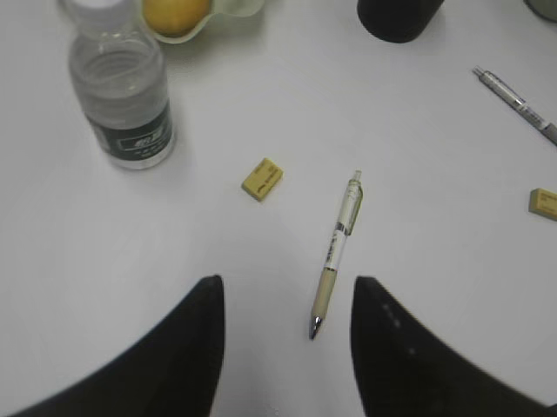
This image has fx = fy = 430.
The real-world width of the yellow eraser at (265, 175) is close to 2.1 cm.
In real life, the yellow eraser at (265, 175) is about 3.3 cm long.
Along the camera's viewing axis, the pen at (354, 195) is 37.1 cm out.
